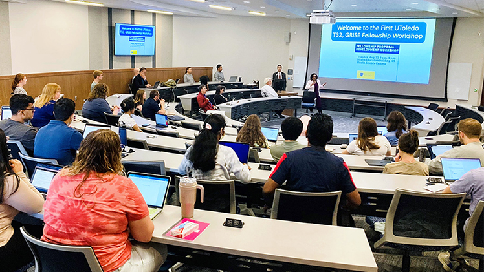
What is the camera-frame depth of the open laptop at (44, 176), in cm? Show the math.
Edges: (56, 165), (39, 191)
Physical size across the view ≈ 23.0 cm
Size in the image = √((56 − 39)² + (191 − 165)²) = 31 px
Focal length ≈ 400 px
Distance = focal length × physical size ÷ size in the image = 400 × 23.0 ÷ 31 = 296.8 cm
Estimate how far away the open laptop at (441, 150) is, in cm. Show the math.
Edges: (428, 152), (452, 145)
Physical size across the view ≈ 28.6 cm
Size in the image = √((452 − 428)² + (152 − 145)²) = 25 px
Distance = focal length × physical size ÷ size in the image = 400 × 28.6 ÷ 25 = 457.6 cm
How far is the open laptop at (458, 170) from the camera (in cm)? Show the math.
Edges: (441, 165), (481, 166)
Physical size across the view ≈ 35.2 cm
Size in the image = √((481 − 441)² + (166 − 165)²) = 40 px
Distance = focal length × physical size ÷ size in the image = 400 × 35.2 ÷ 40 = 352.0 cm
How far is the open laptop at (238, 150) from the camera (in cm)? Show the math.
Edges: (219, 143), (249, 147)
Physical size across the view ≈ 29.9 cm
Size in the image = √((249 − 219)² + (147 − 143)²) = 30 px
Distance = focal length × physical size ÷ size in the image = 400 × 29.9 ÷ 30 = 398.7 cm
